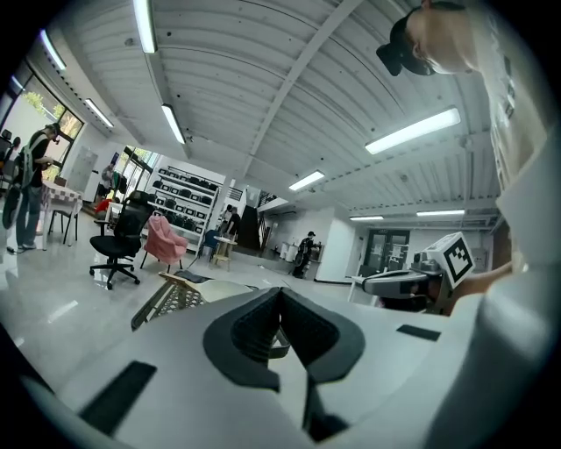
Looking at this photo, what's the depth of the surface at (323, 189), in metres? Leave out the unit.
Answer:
3.53
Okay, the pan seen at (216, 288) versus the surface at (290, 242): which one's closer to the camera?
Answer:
pan seen at (216, 288)
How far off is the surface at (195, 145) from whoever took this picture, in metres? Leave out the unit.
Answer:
2.94
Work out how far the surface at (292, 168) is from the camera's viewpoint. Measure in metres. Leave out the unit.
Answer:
3.22
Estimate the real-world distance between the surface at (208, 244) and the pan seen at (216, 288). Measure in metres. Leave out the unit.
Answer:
3.14
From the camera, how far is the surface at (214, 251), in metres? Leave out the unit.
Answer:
3.43
